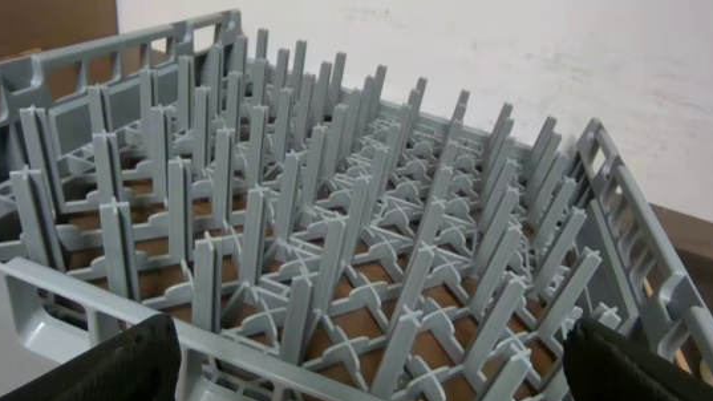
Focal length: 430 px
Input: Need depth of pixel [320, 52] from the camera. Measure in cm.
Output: 59.3 cm
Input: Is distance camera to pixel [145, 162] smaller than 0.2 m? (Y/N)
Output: N
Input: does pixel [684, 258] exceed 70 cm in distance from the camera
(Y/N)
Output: N
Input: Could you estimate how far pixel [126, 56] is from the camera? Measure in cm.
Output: 43.1 cm
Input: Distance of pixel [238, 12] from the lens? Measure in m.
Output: 0.563 m
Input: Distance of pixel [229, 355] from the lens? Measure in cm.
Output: 16.0 cm
